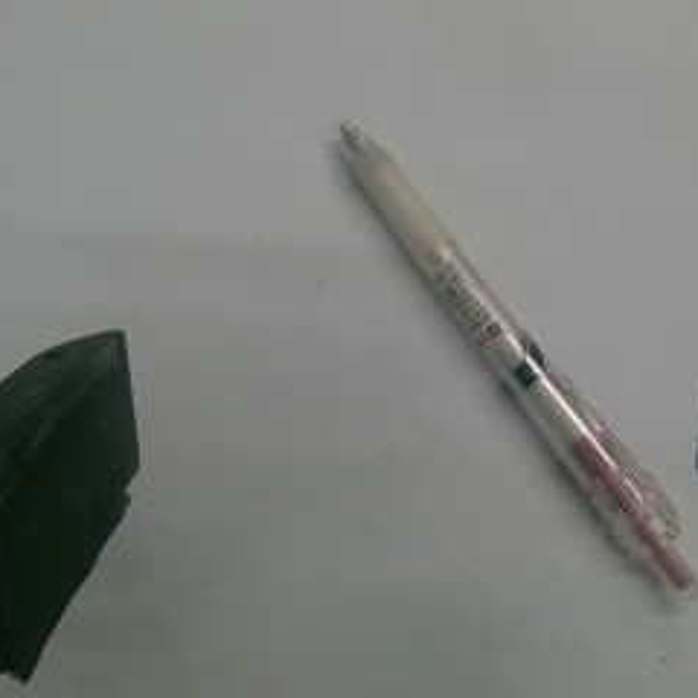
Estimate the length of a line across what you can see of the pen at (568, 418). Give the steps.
True span ≈ 15.0 cm
Edges: (353, 125), (697, 594)
Apparent span = √((697 - 353)² + (594 - 125)²) = 582 px
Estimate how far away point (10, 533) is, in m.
0.062
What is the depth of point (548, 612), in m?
0.129
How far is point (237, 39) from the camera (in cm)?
21.6
